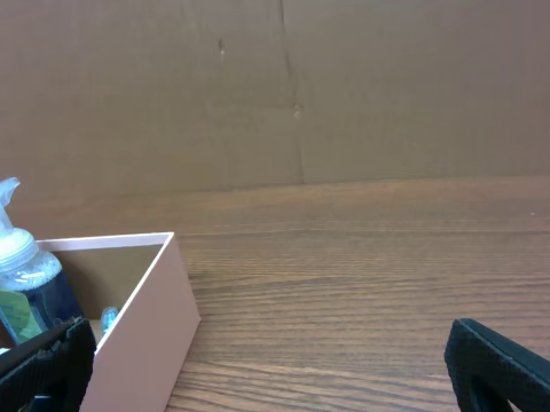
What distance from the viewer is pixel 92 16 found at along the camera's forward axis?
566 millimetres

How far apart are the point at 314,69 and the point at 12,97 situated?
0.55m

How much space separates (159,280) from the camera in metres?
0.29

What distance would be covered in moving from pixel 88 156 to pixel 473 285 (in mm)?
656

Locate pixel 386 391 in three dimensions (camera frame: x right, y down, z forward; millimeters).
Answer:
(83, 139, 279)

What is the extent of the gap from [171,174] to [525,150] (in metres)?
0.57

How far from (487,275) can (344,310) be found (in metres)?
0.15

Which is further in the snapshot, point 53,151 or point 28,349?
point 53,151

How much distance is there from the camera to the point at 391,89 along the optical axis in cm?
54.5

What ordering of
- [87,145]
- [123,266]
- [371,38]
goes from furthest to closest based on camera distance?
[87,145]
[371,38]
[123,266]

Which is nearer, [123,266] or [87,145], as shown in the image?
[123,266]

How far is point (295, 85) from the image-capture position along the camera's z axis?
0.57 m

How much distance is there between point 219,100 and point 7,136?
17.44 inches

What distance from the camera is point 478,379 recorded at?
0.268ft

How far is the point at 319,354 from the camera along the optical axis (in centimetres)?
31.8

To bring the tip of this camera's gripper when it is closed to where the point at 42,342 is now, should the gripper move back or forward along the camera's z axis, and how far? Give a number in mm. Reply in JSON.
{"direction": "back", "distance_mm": 18}

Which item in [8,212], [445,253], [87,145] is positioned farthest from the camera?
[8,212]

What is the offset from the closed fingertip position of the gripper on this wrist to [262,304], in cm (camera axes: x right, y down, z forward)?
(-1.0, 6.8, 28.9)

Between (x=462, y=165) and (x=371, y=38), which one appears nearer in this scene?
(x=371, y=38)

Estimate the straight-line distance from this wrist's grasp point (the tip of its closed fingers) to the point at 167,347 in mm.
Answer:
234

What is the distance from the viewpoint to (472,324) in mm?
87

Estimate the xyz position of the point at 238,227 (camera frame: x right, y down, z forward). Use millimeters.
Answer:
(-53, 31, 538)

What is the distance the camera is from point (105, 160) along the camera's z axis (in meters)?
0.69

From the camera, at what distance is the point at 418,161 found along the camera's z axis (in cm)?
58.7

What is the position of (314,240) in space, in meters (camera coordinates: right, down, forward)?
(0.050, 0.045, 0.479)

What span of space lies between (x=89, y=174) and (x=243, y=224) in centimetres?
36.5

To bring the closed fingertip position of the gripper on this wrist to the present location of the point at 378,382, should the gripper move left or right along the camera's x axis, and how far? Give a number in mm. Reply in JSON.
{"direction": "right", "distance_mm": 82}
